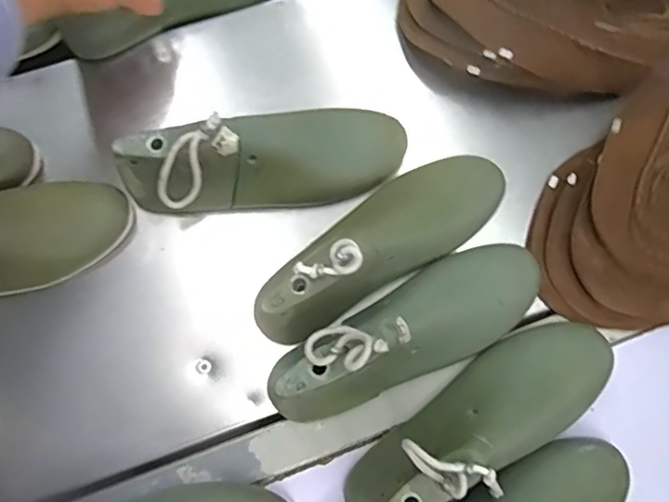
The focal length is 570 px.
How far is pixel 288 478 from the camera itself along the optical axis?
469mm

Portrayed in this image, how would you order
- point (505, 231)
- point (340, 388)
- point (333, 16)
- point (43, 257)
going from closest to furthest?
point (340, 388)
point (43, 257)
point (505, 231)
point (333, 16)

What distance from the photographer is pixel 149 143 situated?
1.523 feet

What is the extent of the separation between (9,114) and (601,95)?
587 millimetres

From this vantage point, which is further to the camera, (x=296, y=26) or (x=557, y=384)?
(x=296, y=26)

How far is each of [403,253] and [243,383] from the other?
17.8 cm

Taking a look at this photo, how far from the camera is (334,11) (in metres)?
0.590

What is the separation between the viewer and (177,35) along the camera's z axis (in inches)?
23.02

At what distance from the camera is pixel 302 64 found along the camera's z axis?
0.598m

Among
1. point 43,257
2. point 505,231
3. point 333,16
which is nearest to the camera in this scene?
point 43,257

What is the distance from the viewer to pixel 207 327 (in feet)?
1.636

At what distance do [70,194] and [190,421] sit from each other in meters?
0.222

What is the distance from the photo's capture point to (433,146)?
22.30 inches

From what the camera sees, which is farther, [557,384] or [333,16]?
[333,16]

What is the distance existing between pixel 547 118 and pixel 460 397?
0.292m

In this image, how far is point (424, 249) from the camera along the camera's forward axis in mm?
477

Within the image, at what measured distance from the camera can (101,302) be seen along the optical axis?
1.741ft

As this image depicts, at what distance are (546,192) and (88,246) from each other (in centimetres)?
42.3

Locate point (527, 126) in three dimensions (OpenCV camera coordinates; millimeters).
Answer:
(189, -122, 557)

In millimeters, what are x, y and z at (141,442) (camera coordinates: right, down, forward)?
(-162, 161, 474)

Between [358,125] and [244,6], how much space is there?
0.688 feet

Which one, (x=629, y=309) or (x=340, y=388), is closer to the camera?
(x=340, y=388)

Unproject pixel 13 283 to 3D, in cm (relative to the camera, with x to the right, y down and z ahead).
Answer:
(-27.5, 2.7, 48.2)
